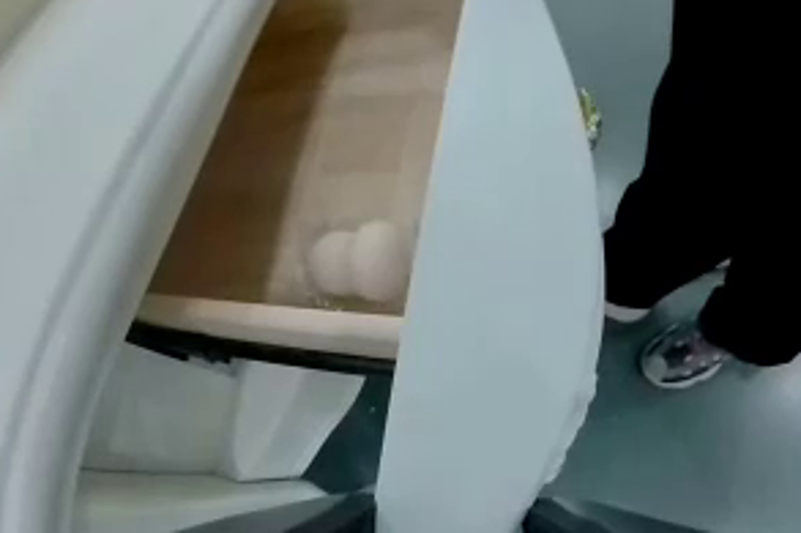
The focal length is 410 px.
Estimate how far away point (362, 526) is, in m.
0.084
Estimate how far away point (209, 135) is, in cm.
14.0
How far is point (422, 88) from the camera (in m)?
0.282
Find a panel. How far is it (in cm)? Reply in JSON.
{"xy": [485, 288], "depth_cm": 9.9}
